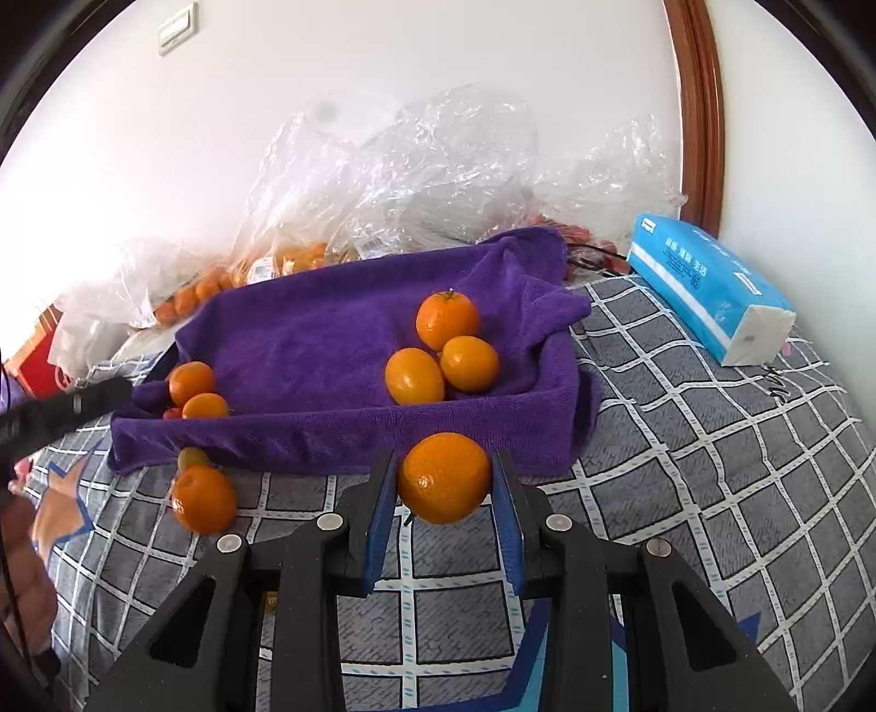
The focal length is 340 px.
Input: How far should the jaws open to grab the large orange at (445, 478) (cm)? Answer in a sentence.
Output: The real-world width of the large orange at (445, 478) is close to 3.2 cm.
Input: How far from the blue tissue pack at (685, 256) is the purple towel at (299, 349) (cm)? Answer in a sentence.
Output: The segment joining the purple towel at (299, 349) and the blue tissue pack at (685, 256) has a length of 31.8 cm.
